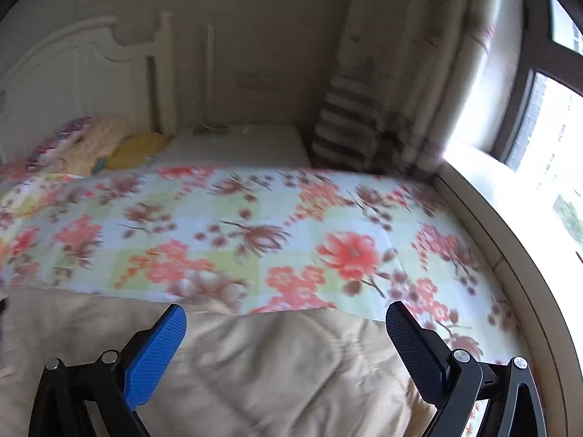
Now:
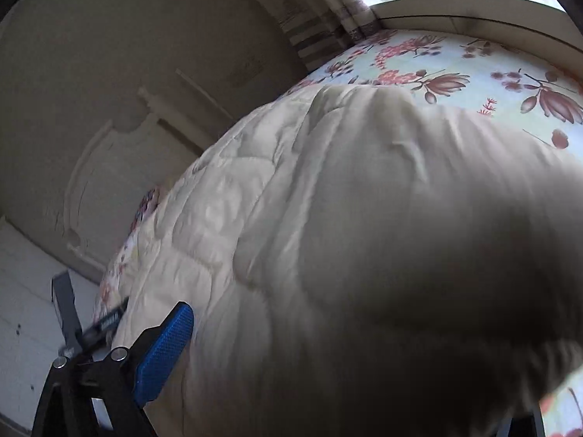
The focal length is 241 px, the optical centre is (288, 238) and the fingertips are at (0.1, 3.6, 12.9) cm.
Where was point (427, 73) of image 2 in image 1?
[457, 322]
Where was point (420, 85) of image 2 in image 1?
[448, 337]
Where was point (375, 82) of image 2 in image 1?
[413, 289]
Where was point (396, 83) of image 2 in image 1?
[432, 315]
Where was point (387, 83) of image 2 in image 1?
[424, 305]
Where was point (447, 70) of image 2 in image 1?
[472, 331]
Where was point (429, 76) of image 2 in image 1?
[458, 329]
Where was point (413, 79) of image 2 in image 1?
[446, 322]
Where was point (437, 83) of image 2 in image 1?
[460, 348]
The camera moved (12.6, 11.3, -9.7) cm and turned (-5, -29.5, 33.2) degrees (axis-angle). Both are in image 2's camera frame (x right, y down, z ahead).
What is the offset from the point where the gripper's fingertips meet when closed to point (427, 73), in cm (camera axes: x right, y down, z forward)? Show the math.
Same point in image 1: (457, 322)
Lens distortion: too large to triangulate
Depth ≈ 17.6 cm
Right of the camera ≈ 14.6 cm
Down from the camera ≈ -17.4 cm
Offset = (right, down, depth) - fingertips = (14.6, -17.4, 17.6) - (0.1, 3.6, 12.9) = (14.5, -21.0, 4.7) cm
Is that point where the fingertips would close? no
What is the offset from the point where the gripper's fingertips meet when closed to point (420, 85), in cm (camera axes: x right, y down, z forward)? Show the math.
Same point in image 1: (448, 337)
Lens distortion: too large to triangulate
Depth ≈ 17.5 cm
Right of the camera ≈ 13.1 cm
Down from the camera ≈ -15.2 cm
Offset = (right, down, depth) - fingertips = (13.1, -15.2, 17.5) - (0.1, 3.6, 12.9) = (13.0, -18.8, 4.6) cm
Is that point where the fingertips would close? no
